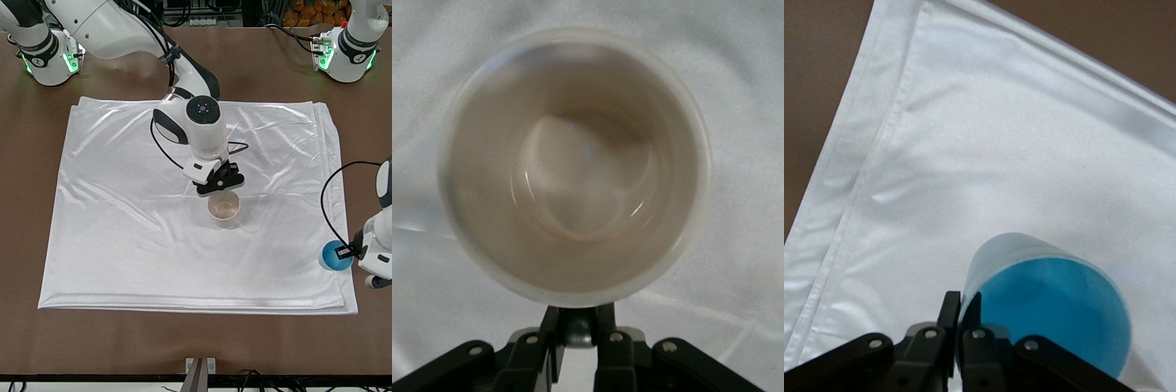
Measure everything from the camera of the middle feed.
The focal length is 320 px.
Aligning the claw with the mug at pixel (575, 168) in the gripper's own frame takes 0.2 inches left and 2.9 inches up.
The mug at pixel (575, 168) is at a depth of 7.2 inches.
